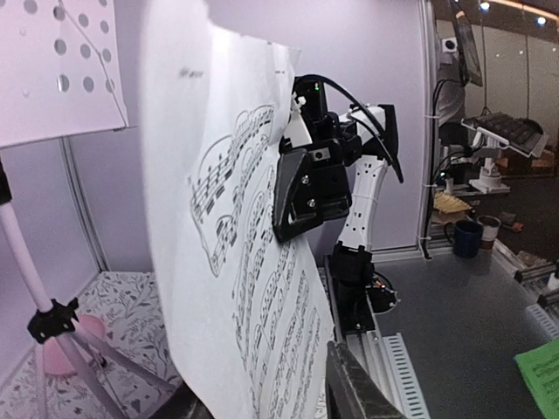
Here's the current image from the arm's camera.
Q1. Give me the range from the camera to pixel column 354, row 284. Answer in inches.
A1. 22.3 inches

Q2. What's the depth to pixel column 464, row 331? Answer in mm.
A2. 488 millimetres

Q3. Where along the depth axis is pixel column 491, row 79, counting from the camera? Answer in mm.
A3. 2982 millimetres

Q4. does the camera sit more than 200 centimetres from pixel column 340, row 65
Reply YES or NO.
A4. NO

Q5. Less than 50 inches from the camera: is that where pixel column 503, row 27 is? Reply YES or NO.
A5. NO

